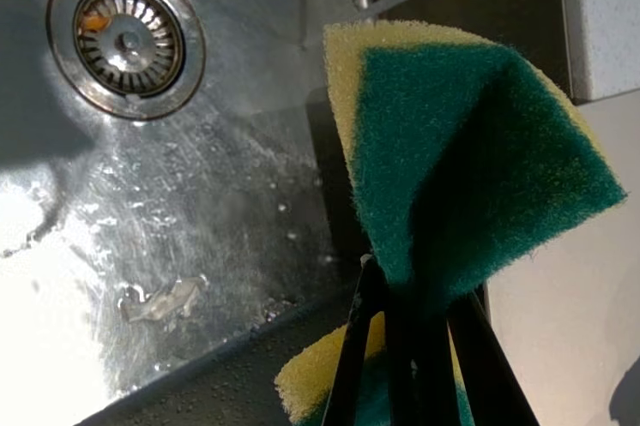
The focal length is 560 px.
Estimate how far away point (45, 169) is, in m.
0.405
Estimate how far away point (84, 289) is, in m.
0.431
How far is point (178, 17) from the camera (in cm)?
44.8
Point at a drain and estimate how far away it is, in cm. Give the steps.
Position in the image: (125, 38)
Endpoints: (52, 47), (202, 47)
Size in the image = 202 - 52 = 150 px
Physical size ~ 11.1 cm
Depth = focal length * physical size / size in the image = 560 * 11.1 / 150 = 41.4 cm
